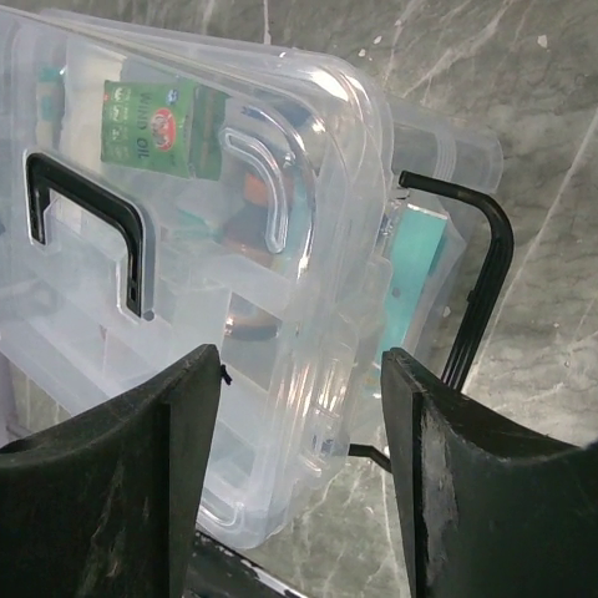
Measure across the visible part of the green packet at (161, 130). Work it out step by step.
True size: about 3.1 cm
Opposite edges: (158, 171), (166, 83)
Size in the image = sqrt((166 - 158)^2 + (171 - 83)^2) = 88 px
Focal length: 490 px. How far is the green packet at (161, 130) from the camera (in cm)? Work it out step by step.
Distance from the camera = focal length * true size / size in the image = 490 * 3.1 / 88 = 17.3 cm
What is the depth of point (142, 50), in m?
0.18
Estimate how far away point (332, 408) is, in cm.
15.0
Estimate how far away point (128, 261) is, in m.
0.20
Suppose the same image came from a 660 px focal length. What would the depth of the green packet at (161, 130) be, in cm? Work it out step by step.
Distance from the camera = focal length * true size / size in the image = 660 * 3.1 / 88 = 23.2 cm
